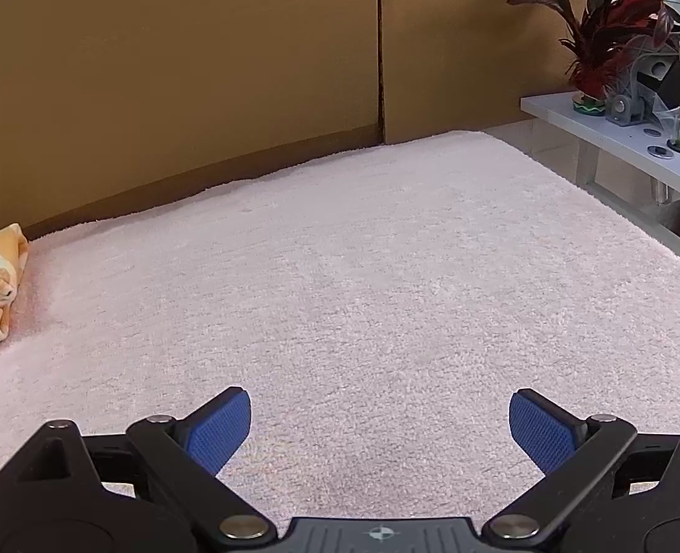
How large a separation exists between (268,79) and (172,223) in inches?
5.87

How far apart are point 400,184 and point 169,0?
0.245 metres

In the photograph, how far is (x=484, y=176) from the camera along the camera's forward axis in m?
0.355

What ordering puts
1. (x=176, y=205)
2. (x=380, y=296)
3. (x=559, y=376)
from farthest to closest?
(x=176, y=205)
(x=380, y=296)
(x=559, y=376)

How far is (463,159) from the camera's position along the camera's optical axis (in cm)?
38.5

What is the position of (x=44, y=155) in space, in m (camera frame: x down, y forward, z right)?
(-0.107, 0.341, -0.265)

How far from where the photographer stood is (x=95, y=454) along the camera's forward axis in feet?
0.268

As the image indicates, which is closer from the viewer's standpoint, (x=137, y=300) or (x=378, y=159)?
(x=137, y=300)

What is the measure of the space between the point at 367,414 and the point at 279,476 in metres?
0.047

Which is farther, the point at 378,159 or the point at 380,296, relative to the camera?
the point at 378,159

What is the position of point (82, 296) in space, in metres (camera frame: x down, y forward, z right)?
(0.014, 0.304, -0.191)

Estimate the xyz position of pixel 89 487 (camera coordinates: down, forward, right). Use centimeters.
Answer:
(3.5, 6.4, -4.3)

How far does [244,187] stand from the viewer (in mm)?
400

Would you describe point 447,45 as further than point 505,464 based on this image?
Yes

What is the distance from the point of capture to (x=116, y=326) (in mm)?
272

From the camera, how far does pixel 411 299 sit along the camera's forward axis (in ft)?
0.830

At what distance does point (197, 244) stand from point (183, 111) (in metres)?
0.128

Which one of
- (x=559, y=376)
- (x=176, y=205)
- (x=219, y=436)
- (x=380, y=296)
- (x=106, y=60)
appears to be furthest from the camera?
(x=176, y=205)

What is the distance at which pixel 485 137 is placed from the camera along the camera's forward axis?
419mm

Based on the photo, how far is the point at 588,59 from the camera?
39.8 cm

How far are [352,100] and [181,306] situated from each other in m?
0.256

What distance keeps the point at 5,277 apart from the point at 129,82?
185mm

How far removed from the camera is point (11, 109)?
0.303 m
